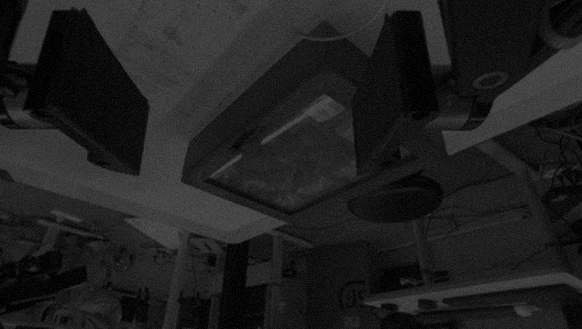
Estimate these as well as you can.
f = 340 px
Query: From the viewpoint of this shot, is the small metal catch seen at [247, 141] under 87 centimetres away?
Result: yes
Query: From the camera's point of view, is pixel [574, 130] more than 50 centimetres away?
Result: yes
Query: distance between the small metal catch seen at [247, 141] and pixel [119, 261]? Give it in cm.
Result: 326.8 centimetres
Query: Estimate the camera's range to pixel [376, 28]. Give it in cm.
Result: 30.5 centimetres
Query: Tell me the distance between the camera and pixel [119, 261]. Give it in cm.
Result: 308.0 centimetres
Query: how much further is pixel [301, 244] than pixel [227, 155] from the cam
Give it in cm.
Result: 241.5 centimetres
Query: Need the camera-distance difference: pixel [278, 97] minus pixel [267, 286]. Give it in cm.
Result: -228.9 centimetres
